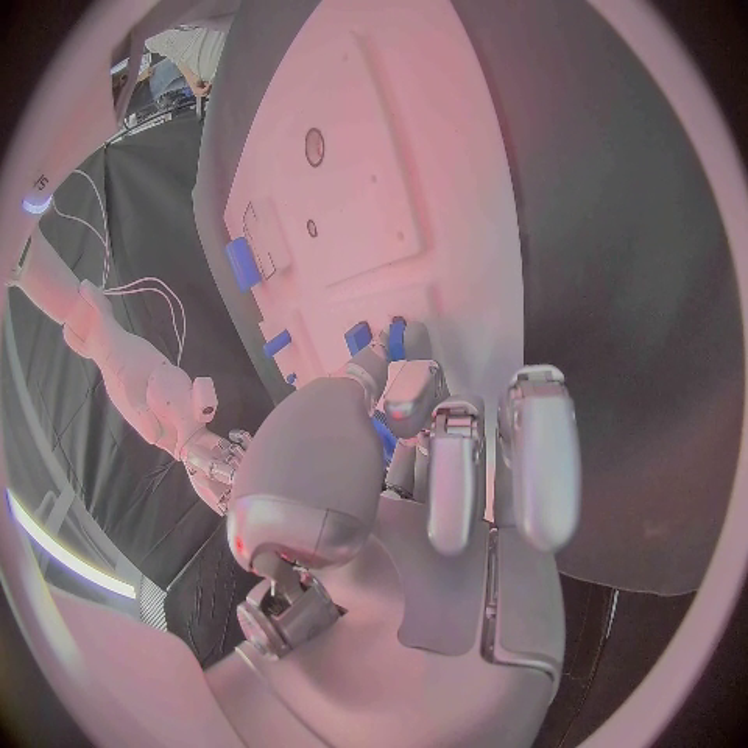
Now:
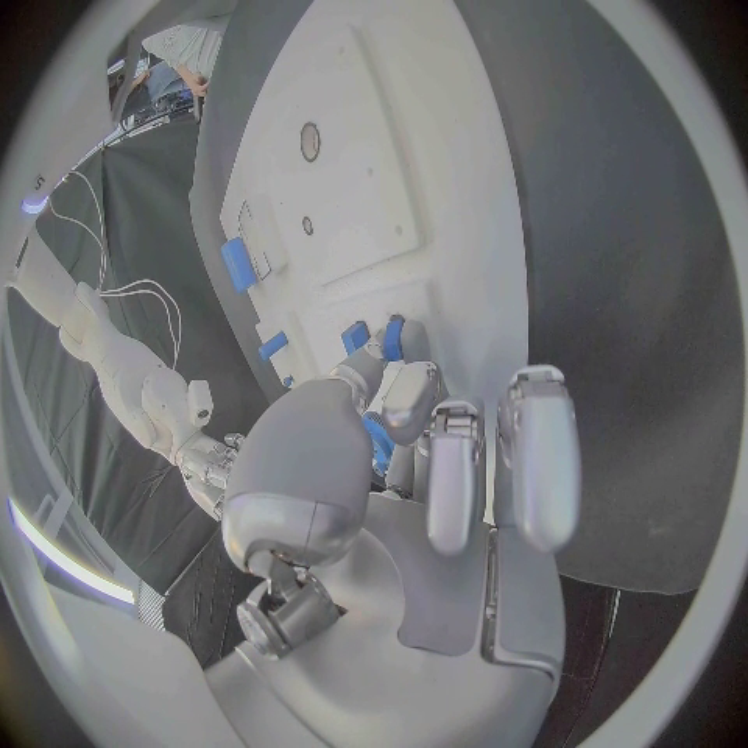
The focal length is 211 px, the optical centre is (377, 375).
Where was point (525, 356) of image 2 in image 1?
[521, 357]
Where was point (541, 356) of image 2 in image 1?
[538, 357]
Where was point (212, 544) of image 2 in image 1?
[214, 539]
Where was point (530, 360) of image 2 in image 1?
[527, 361]
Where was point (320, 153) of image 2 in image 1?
[324, 158]
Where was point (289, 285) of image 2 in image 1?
[293, 285]
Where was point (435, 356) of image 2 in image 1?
[436, 355]
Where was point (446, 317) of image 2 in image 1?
[446, 319]
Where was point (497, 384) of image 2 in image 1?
[495, 384]
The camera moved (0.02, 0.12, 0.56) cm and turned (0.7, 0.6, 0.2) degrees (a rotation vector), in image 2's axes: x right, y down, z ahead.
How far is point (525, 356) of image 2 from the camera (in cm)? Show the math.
In image 1: (521, 357)
Lens distortion: too large to triangulate
Estimated depth ≈ 9.9 cm
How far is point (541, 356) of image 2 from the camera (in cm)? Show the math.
In image 1: (538, 357)
Lens distortion: too large to triangulate
Estimated depth ≈ 9.8 cm
